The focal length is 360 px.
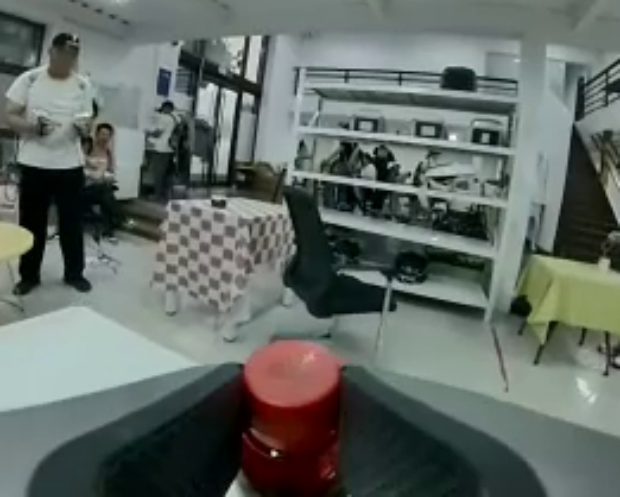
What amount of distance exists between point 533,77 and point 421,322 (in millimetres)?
2460

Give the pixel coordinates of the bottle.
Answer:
(293, 438)

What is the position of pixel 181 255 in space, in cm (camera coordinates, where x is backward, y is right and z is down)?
(-219.3, -81.0, 5.6)

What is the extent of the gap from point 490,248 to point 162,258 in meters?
2.748

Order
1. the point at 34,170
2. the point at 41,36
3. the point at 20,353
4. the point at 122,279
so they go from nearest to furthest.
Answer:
the point at 20,353, the point at 34,170, the point at 122,279, the point at 41,36

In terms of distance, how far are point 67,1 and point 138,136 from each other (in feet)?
6.933

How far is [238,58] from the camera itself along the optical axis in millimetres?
5305

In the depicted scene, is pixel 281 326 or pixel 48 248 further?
pixel 48 248

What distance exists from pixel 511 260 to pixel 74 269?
3.650 m

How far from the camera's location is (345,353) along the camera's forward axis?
2219 mm

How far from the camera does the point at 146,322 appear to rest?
2185 mm

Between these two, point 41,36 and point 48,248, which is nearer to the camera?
point 48,248

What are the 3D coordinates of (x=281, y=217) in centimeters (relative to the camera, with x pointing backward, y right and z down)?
(-230.4, -18.5, -19.9)

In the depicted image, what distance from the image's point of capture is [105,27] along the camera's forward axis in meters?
3.989

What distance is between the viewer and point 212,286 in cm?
213.5

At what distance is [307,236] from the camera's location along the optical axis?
185.9 centimetres

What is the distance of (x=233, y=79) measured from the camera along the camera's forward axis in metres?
5.351

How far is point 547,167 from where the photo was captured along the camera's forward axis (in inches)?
175.01
